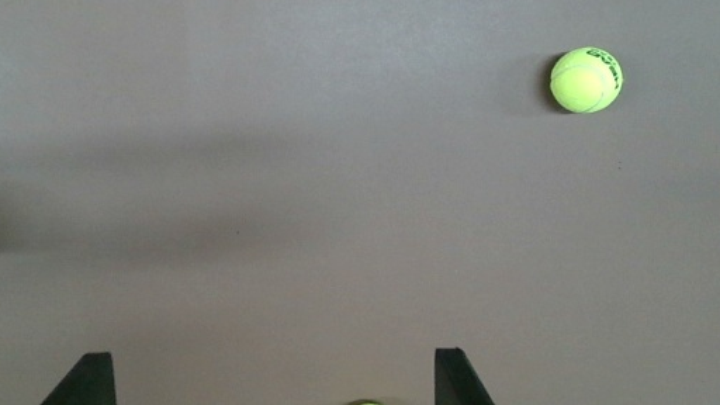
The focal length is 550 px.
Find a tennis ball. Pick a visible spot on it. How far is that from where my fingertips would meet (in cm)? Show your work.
Where the fingertips would meet: at (275, 357), depth: about 16.4 cm
Tennis ball: at (587, 79), depth: about 52.6 cm
Forward = object depth - fingertip depth = 52.6 - 16.4 = 36.2 cm
Right of the fingertips: about 27.9 cm
Down from the fingertips: about -13.8 cm
Total distance = sqrt(forward^2 + right^2 + down^2) = sqrt(36.2^2 + 27.9^2 + (-13.8)^2) = 47.7 cm
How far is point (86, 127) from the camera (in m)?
0.58
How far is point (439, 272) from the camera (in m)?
0.61
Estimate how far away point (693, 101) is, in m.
0.59
